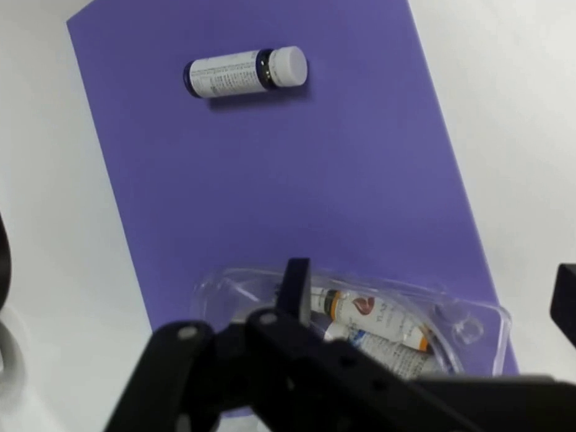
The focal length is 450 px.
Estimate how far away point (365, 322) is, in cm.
25.1
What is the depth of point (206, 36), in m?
0.307
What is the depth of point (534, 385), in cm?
9.6
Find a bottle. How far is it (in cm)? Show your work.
Position in the image: (252, 72)
Endpoints: (242, 52), (248, 92)
Span in the image = √((248 − 242)² + (92 − 52)²) = 40 px
Real span ≈ 2.3 cm
Distance = focal length × real span ÷ span in the image = 450 × 2.3 ÷ 40 = 25.9 cm
